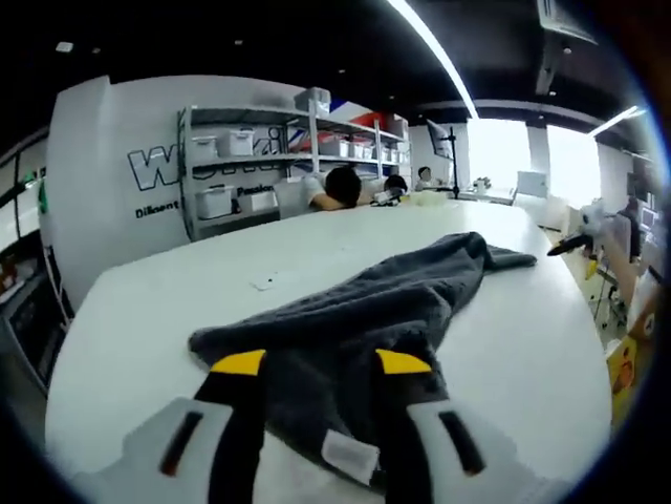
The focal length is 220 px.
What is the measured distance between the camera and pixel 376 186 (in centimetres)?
138.0

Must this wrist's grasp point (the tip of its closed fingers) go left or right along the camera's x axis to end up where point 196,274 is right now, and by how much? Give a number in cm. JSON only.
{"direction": "left", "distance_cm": 30.9}

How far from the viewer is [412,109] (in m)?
4.077

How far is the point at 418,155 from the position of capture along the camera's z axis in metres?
4.661

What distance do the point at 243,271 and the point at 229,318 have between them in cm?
18.4

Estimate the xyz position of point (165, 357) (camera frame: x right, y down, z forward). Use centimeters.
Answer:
(-20.7, 13.0, 19.3)

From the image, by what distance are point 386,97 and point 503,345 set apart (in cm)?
475.9

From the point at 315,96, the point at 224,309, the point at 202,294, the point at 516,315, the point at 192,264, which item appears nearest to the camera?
the point at 516,315

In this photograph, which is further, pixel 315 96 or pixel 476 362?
pixel 315 96

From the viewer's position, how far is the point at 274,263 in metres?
0.504

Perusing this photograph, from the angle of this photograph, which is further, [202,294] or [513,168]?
[513,168]

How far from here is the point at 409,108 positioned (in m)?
4.028

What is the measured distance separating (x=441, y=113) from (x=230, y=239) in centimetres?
570.2

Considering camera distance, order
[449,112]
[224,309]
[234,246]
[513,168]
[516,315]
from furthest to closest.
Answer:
[449,112] → [513,168] → [234,246] → [224,309] → [516,315]

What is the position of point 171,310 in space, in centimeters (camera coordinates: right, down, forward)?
(-27.3, 9.9, 29.5)

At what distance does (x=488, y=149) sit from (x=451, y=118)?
1190mm

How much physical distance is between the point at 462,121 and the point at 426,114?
3.137 ft

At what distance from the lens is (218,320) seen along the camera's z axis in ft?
0.921

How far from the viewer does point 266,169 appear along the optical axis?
180.3 centimetres

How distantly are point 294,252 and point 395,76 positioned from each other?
4061 millimetres

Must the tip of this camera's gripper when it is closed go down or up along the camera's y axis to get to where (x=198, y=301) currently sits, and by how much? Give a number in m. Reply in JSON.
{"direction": "down", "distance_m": 0.036}

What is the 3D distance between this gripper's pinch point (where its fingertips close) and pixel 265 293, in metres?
0.265

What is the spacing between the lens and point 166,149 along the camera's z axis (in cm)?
126.3

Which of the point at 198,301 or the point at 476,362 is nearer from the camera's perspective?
the point at 476,362

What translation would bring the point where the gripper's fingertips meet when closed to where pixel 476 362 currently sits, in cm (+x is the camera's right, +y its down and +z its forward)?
(14.4, 5.7, 3.7)

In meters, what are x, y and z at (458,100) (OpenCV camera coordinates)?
(2.825, -3.373, 3.440)

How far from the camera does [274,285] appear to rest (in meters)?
0.394
